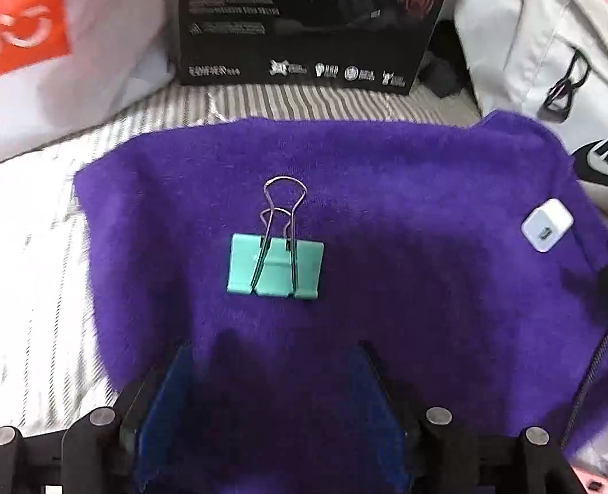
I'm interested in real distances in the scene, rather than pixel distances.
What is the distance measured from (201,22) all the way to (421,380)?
0.27 meters

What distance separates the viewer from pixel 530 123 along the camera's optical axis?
0.25 meters

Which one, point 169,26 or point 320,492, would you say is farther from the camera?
point 169,26

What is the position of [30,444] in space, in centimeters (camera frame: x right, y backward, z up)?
(-6.4, -5.5, -4.7)

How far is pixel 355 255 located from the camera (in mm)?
184

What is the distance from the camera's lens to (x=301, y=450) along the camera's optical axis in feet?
0.41

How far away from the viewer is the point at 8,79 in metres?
0.13

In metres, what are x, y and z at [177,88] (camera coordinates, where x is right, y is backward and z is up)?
(-0.101, -0.256, 0.131)

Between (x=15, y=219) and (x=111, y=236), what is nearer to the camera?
(x=111, y=236)

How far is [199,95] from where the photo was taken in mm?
254

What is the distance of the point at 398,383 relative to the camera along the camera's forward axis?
8.9 centimetres

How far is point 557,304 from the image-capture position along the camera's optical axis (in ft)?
0.63

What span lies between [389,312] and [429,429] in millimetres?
101

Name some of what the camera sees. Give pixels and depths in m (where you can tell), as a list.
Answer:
- green binder clip [276, 265]: 0.157 m
- purple towel [419, 318]: 0.170 m
- white MINISO bag [6, 8]

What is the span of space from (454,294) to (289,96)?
197mm

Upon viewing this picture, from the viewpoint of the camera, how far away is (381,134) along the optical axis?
204 millimetres

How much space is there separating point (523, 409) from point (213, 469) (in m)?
0.16

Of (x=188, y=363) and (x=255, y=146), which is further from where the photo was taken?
(x=255, y=146)
